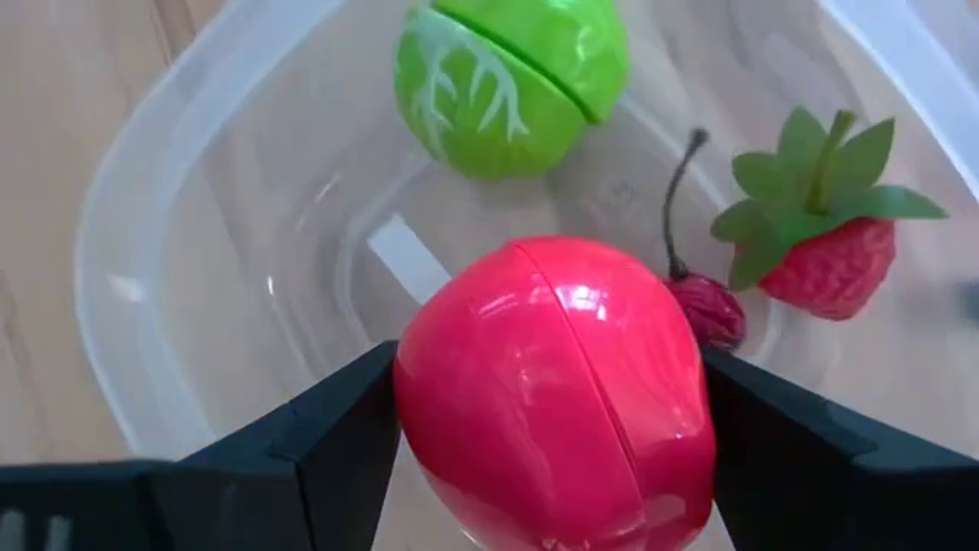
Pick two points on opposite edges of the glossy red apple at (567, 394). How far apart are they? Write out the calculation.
Physical size ~ 5.1 cm
Edge pixels: (395, 394), (705, 394)
Size in the image = 705 - 395 = 310 px
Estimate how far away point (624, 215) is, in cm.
13.5
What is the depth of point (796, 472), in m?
0.067
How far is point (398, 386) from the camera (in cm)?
8.6
